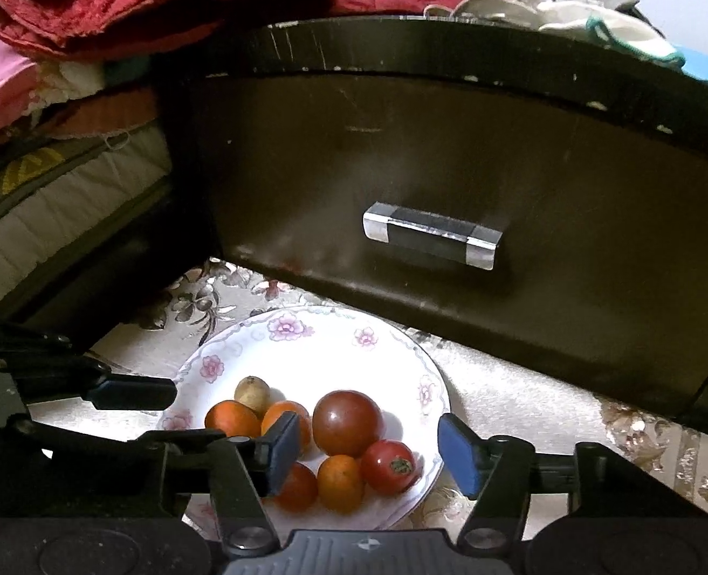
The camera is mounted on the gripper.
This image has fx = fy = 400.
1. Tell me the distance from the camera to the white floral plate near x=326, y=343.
Roughly 29.4 centimetres from the viewpoint.
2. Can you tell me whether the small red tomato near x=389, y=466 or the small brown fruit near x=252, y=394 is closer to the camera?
Should be the small red tomato.
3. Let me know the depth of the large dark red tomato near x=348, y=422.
Its depth is about 20.9 centimetres.
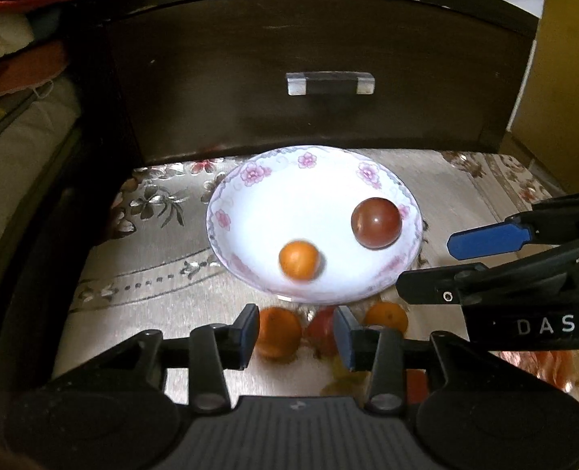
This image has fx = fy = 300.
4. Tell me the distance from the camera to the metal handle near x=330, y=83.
Roughly 27.4 centimetres from the viewpoint.
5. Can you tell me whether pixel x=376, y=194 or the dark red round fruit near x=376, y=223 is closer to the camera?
Should be the dark red round fruit near x=376, y=223.
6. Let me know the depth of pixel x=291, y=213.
Its depth is about 28.1 centimetres.
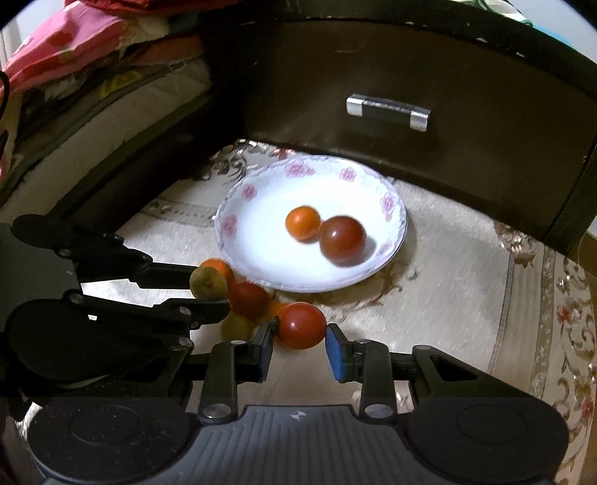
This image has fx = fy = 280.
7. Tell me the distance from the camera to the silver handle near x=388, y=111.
Roughly 24.5 centimetres from the viewpoint.
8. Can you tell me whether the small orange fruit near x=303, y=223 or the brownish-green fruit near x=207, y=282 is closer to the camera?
Should be the brownish-green fruit.
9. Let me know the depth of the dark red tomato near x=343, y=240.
Its depth is about 22.4 centimetres.
